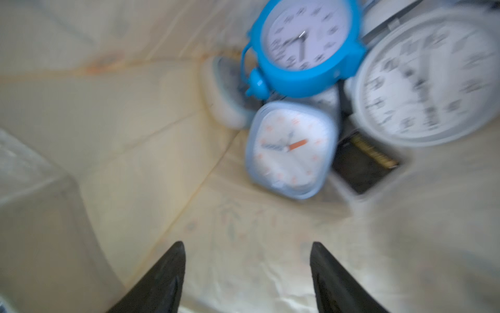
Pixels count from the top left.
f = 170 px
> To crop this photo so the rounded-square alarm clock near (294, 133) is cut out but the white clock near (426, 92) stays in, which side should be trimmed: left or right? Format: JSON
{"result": "left"}
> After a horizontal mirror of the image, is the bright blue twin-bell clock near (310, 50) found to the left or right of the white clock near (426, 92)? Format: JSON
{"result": "right"}
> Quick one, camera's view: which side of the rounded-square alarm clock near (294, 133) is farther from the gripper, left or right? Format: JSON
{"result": "right"}
